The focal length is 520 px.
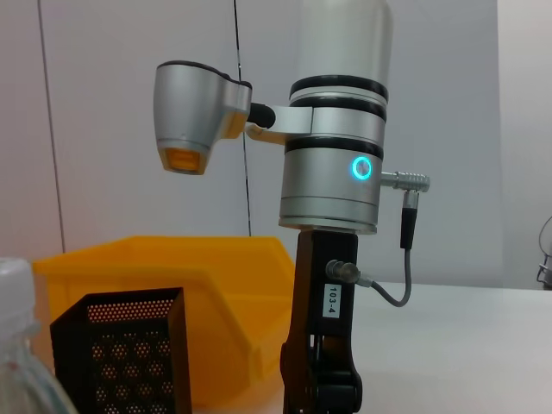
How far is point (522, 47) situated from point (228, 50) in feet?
5.690

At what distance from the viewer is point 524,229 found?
86.68 inches

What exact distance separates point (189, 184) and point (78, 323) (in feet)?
1.469

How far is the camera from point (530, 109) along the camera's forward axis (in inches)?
85.07

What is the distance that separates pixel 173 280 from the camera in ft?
1.353

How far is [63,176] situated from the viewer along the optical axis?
1.804 ft

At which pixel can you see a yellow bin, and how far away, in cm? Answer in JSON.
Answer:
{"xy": [180, 276], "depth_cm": 40.9}

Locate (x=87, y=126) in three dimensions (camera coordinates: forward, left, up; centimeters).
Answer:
(58.2, 20.1, 9.2)

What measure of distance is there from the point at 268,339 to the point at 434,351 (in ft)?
0.638

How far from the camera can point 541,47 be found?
212.9 cm

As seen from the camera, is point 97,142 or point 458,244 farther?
point 458,244

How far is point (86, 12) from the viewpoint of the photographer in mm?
587

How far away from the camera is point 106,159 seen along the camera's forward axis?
606 mm

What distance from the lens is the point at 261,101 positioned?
0.869m

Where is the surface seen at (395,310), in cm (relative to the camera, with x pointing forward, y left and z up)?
(65.7, -15.6, -12.5)

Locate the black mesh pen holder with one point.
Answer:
[130, 354]

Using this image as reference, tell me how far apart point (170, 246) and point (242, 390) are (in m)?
0.205

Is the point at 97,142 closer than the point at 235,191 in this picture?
Yes

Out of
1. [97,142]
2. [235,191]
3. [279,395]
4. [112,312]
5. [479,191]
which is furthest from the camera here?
[235,191]
